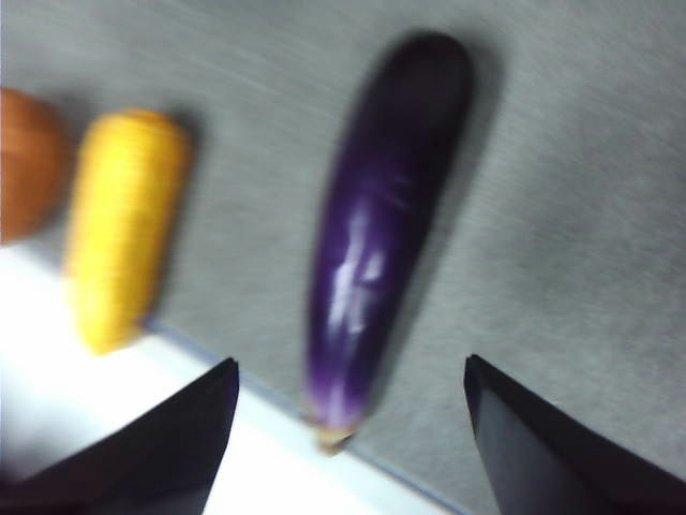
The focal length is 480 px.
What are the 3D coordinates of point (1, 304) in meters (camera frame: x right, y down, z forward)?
(-0.225, 0.031, 0.311)

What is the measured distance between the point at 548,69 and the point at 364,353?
0.150 m

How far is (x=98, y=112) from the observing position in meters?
0.288

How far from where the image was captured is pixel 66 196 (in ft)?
0.966

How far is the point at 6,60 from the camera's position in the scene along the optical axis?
1.021 feet

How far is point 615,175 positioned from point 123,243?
22.9 cm

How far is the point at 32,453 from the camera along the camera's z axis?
0.306 meters

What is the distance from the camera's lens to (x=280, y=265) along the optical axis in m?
0.256

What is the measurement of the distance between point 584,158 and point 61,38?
1.009ft

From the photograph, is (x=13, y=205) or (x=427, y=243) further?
(x=13, y=205)

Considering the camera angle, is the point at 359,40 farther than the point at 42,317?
No

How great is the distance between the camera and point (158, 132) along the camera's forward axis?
234mm

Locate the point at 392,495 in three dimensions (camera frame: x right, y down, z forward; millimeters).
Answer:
(20, 118, 240)

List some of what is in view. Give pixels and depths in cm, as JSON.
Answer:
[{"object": "long glossy eggplant", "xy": [381, 231], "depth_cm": 19.9}]

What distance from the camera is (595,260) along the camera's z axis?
0.212 m

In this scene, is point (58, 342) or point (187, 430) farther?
point (58, 342)

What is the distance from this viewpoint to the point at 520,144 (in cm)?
22.0

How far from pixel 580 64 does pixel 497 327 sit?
0.122 metres
